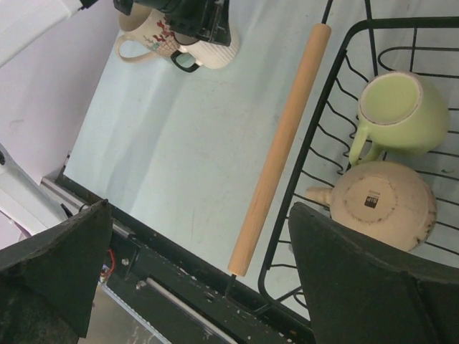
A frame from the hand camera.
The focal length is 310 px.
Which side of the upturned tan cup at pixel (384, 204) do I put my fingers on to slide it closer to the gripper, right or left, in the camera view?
right
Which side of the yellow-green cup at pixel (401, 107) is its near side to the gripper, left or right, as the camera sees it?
left
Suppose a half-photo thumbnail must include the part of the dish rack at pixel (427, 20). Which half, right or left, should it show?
right
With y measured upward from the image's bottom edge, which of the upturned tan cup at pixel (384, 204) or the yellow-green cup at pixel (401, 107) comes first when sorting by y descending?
the yellow-green cup
